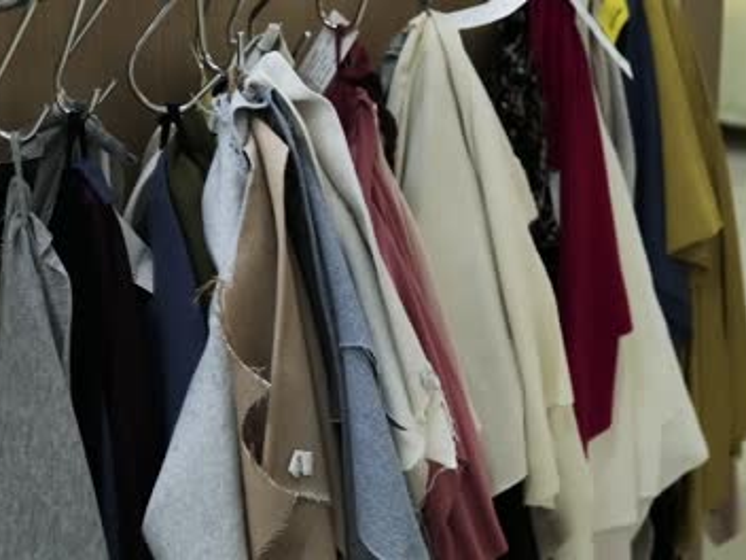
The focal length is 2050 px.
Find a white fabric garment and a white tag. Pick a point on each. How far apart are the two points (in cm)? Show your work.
White fabric garment: pixel (371, 285), depth ≈ 165.6 cm
White tag: pixel (325, 56), depth ≈ 176.4 cm
Offset in the image plane ≈ 20.0 cm
Depth offset = 176.4 − 165.6 = 10.8 cm
Total distance = √(offset in the image plane² + depth offset²) = √(20.0² + 10.8²) = 22.7 cm
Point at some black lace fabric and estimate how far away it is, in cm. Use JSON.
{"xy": [524, 121], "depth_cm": 202.3}
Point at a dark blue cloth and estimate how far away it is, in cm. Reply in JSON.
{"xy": [172, 295], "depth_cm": 160.1}
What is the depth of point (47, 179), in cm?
157.9
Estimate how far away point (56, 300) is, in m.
1.532
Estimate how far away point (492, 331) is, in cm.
187.0
